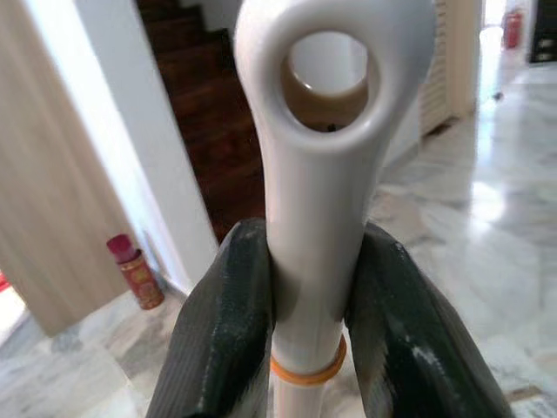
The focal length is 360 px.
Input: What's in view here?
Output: A white handle with a hole in its end held between dark gripper fingers, a small bottle on the floor, a dark staircase, a white post and a shiny marble-look floor.
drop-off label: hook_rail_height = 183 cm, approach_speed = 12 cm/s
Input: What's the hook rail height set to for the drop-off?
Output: 183 cm
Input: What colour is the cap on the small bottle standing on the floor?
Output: Dark pinkish red
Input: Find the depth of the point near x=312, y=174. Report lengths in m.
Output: 0.061
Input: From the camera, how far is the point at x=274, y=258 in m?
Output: 0.076
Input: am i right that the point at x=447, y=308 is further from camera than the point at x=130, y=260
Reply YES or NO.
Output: NO
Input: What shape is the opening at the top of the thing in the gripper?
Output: Round, slightly oval
